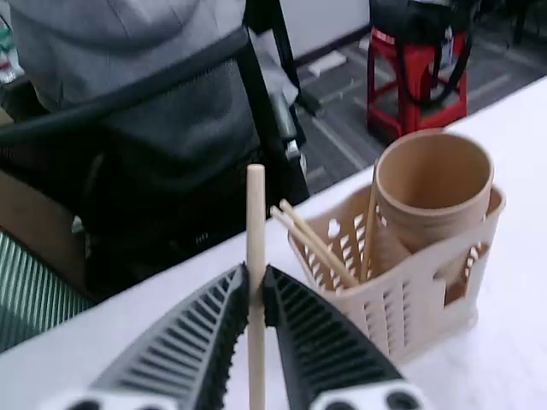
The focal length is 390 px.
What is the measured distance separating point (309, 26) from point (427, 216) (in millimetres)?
1982

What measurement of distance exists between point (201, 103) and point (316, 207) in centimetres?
26.9

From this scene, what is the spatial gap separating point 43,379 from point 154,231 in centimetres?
35.0

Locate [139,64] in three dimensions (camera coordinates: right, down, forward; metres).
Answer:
(-0.190, -0.204, 0.587)

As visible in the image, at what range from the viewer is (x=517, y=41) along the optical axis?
1.782 metres

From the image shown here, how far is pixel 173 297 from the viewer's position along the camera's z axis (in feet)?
1.575

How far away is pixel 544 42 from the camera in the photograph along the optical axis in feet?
5.688

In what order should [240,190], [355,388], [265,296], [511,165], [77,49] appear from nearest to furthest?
1. [355,388]
2. [265,296]
3. [511,165]
4. [77,49]
5. [240,190]

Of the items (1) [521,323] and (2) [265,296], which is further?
(1) [521,323]

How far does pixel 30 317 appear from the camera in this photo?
0.823m

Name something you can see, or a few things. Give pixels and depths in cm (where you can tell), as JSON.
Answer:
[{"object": "basket", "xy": [411, 291], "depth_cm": 27.1}, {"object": "red stool", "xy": [420, 77]}, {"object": "office chair", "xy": [170, 128], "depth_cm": 63.8}]

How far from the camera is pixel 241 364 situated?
38.5 centimetres

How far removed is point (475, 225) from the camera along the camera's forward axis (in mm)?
244

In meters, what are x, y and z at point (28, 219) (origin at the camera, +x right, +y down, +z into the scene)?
(-0.539, 0.043, 0.887)

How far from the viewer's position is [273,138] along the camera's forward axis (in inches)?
26.89

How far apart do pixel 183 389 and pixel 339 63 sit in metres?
2.084

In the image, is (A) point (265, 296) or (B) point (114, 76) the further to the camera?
(B) point (114, 76)

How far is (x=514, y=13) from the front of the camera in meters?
1.831
